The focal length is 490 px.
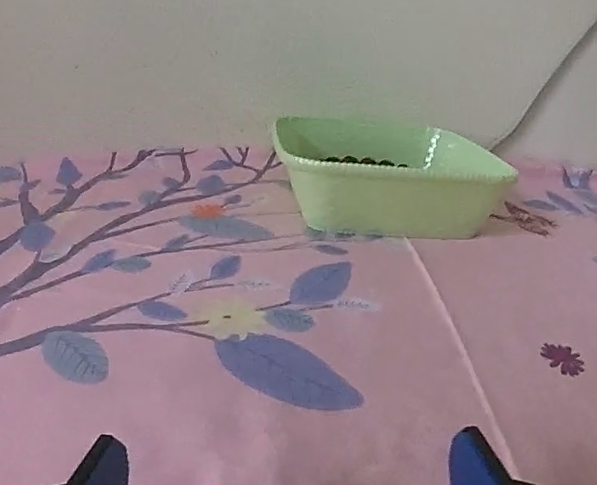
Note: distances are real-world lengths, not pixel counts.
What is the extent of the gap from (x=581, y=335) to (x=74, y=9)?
1.551 feet

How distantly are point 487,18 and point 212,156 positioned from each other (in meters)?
0.307

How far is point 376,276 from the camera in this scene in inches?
11.22

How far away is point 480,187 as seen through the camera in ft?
1.033

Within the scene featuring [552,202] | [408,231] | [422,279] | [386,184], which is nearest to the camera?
[422,279]

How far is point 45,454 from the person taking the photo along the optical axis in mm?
155

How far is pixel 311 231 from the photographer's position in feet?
1.099

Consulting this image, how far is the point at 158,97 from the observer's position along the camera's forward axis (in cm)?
43.3

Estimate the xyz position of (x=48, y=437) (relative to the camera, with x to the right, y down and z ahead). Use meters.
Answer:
(-0.099, 0.074, 0.163)

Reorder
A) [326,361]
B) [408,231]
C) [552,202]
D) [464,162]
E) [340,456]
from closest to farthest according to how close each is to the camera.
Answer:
1. [340,456]
2. [326,361]
3. [408,231]
4. [464,162]
5. [552,202]

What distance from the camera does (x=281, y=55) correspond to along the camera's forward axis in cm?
42.9

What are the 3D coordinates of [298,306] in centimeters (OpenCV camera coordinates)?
(0.0, 3.3, 25.4)

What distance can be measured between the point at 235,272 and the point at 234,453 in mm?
129

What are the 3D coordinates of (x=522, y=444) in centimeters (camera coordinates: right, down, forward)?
(9.5, 8.1, 17.5)

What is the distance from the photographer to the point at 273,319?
9.49 inches

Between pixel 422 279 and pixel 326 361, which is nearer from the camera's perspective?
pixel 326 361

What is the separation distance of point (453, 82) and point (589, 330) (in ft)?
0.970

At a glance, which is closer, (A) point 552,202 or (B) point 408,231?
(B) point 408,231

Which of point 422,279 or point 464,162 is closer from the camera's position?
point 422,279

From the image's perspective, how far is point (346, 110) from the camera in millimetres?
461

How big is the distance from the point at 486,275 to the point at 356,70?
0.243 metres

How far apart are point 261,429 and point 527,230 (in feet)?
0.975

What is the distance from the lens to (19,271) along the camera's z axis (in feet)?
0.880
